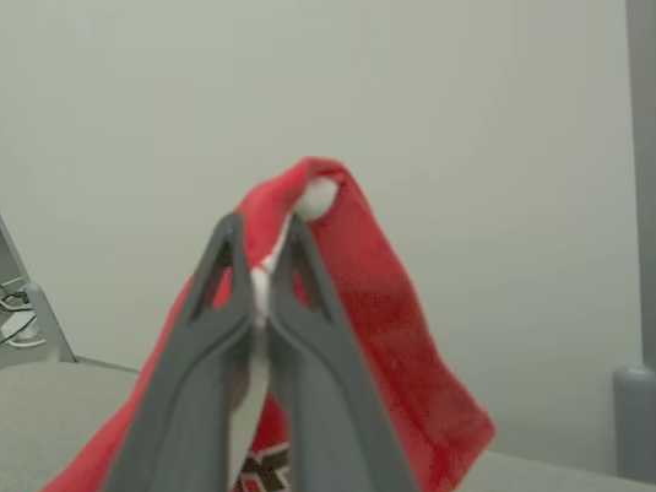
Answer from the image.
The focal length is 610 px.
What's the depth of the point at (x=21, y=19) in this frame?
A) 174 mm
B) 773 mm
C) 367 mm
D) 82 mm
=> B
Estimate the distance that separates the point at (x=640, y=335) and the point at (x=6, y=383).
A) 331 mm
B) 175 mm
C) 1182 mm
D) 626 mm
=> D
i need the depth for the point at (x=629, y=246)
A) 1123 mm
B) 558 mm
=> B
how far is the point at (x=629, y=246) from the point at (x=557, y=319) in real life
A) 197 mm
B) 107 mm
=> B
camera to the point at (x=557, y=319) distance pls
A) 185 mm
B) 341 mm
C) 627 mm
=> C
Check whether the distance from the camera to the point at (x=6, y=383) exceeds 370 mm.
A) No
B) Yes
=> B
